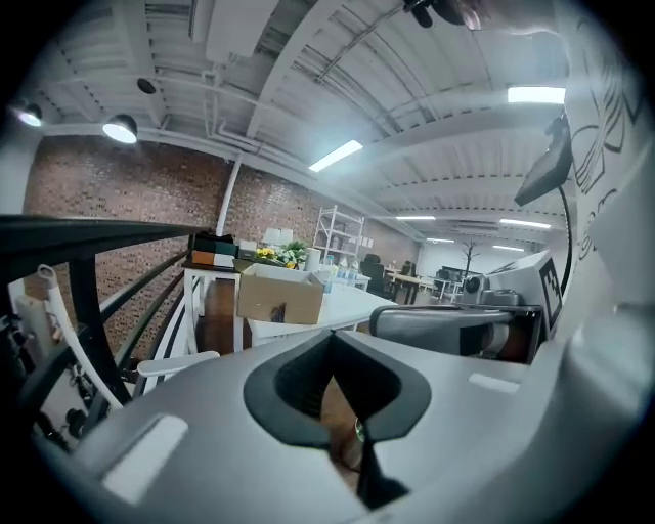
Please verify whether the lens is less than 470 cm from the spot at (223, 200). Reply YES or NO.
YES.
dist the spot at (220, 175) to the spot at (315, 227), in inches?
96.1 in.
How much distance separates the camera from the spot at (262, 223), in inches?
121.0 in.
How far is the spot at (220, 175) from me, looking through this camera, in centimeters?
241.2 cm.
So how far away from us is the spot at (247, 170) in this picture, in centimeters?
270.7 cm.
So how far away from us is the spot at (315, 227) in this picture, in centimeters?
390.1 cm.
